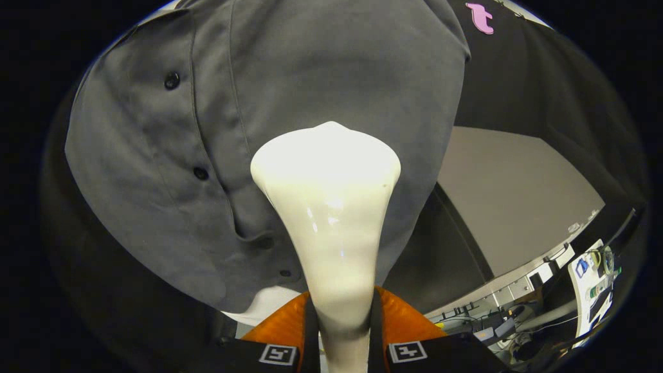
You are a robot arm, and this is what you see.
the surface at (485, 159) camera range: 28.1 centimeters
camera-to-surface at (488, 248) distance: 14.8 centimeters
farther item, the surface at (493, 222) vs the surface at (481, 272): the surface at (493, 222)
